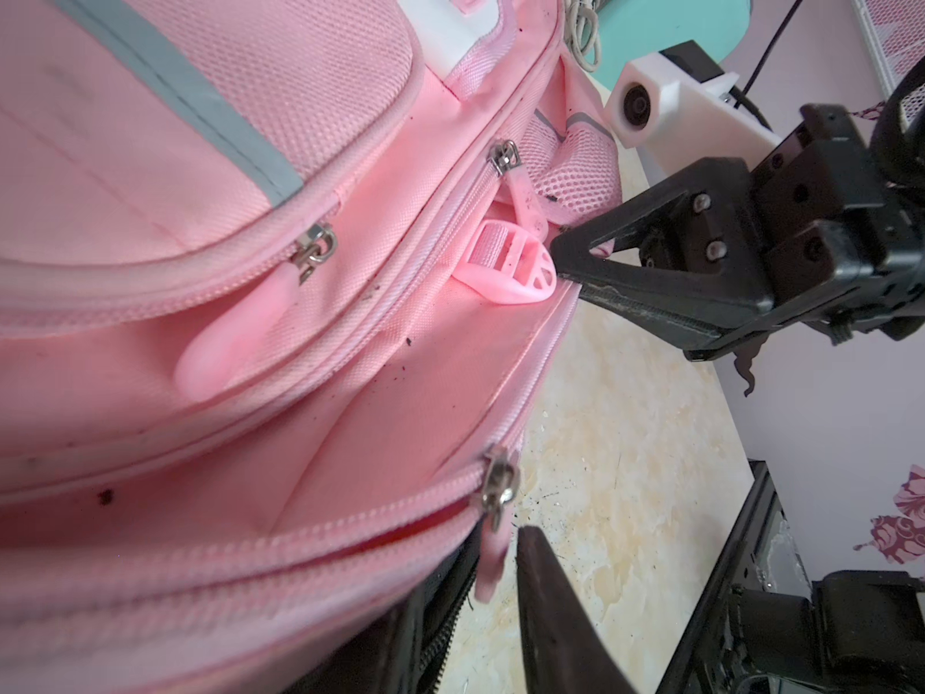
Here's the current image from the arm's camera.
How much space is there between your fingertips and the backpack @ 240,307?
The backpack @ 240,307 sits 74 millimetres from the gripper's fingertips.
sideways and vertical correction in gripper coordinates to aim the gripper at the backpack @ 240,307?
To center the backpack @ 240,307 on the tool axis, the gripper moves 46 millimetres left and 57 millimetres up.
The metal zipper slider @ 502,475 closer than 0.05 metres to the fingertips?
Yes.
